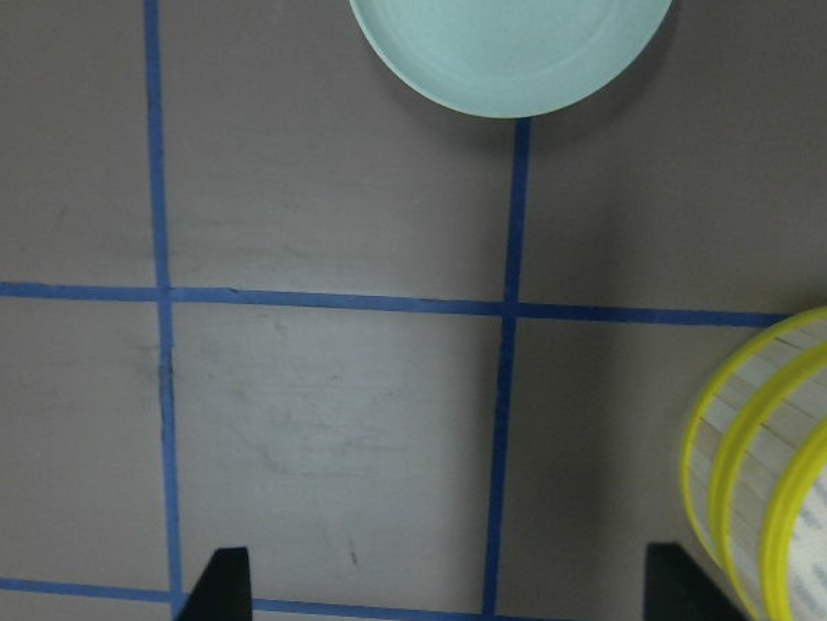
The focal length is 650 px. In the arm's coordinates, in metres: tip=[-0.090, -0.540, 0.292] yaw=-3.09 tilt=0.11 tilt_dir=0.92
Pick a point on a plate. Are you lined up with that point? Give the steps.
Plate: pixel (483, 53)
Where the gripper would land: (440, 333)
Offset right in the picture ≈ 0.026 m
Offset up in the picture ≈ 0.181 m
Picture right, in the arm's axes = (cos(yaw), sin(yaw)) = (cos(-3.09), sin(-3.09)) = (-0.999, -0.052)
Picture up, in the arm's axes = (-sin(yaw), cos(yaw)) = (0.052, -0.999)
Move = offset right × picture right + offset up × picture up = 0.026 × (-0.999, -0.052) + 0.181 × (0.052, -0.999) = (-0.017, -0.182) m
New position = tip + move = (-0.090, -0.540) + (-0.017, -0.182) = (-0.107, -0.722) m
Distance to move = √((-0.017)² + (-0.182)²) = 0.183 m
Lined up (within 0.02 m)? 0.183 ≥ 0.02, so no
